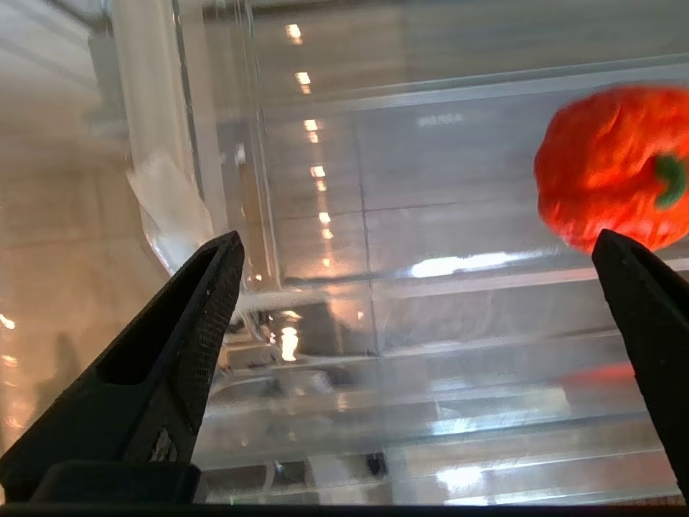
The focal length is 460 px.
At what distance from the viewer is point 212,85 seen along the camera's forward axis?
12.38 inches

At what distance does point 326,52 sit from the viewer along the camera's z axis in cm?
30.5

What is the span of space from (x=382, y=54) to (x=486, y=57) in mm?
67

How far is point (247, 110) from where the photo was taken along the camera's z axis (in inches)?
12.39

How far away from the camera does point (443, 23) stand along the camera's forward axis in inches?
11.68

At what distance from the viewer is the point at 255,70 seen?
0.31 meters

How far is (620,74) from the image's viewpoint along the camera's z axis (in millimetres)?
291

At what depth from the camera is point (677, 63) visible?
0.936 feet

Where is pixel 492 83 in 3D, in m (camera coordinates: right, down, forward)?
(0.096, -0.115, 0.299)

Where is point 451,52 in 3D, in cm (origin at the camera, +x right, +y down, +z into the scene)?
(6.9, -13.4, 29.8)

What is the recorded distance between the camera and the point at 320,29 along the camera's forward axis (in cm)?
30.4

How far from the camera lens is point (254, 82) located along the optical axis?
0.31m

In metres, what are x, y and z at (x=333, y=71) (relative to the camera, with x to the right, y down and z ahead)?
(-0.007, -0.122, 0.307)

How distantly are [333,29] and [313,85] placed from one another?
0.124 ft
